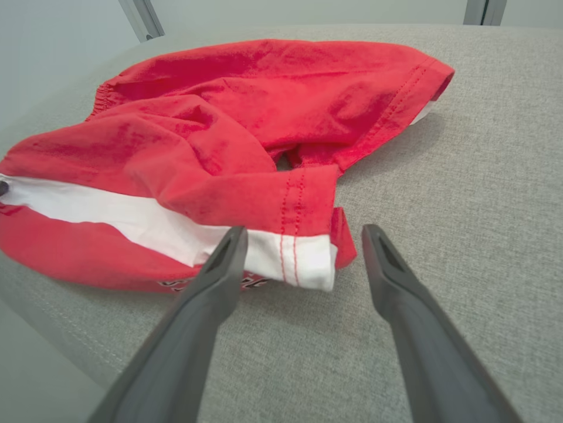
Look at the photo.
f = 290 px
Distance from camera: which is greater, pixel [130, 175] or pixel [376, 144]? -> Pixel [130, 175]
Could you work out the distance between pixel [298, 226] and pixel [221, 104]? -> 16.0 centimeters
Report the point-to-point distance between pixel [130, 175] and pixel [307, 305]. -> 15.1 centimeters
